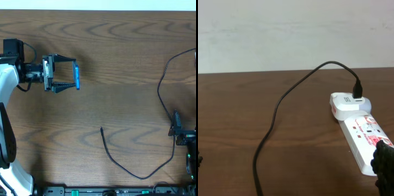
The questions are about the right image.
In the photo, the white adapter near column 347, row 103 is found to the right of the gripper.
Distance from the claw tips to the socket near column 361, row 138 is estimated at 24.5 cm.
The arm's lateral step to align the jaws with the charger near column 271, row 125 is 2.2 cm left.
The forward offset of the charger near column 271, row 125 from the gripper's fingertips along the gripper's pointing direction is 23.8 cm.
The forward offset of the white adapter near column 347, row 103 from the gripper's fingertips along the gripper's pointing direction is 22.4 cm.
